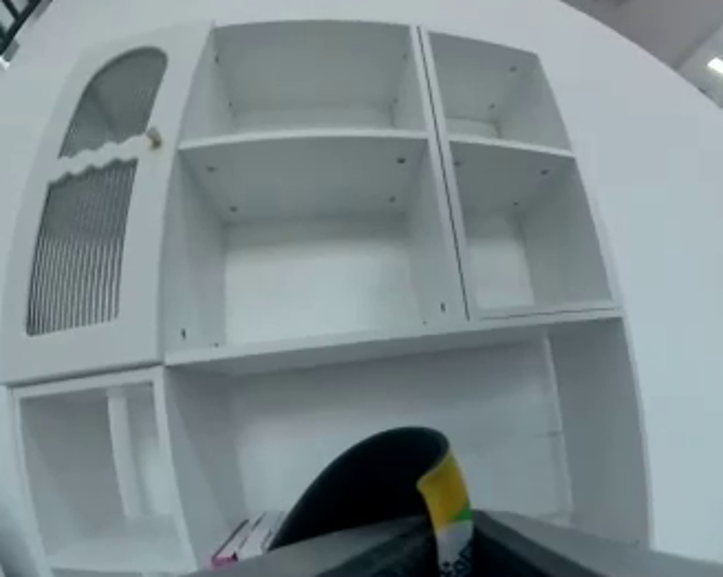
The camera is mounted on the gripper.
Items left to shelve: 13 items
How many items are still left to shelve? There are 13 items left to shelve.
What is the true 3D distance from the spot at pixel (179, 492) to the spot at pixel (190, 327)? Around 9.3 inches, point to point.
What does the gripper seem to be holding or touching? A dark curved object with a yellow edge
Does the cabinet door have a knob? Yes, it does.
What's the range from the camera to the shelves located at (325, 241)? Somewhere near 28.5 inches.
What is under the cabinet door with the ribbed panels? An open white cubby is under the door.
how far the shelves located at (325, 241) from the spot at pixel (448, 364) That's roughly 14.5 inches.
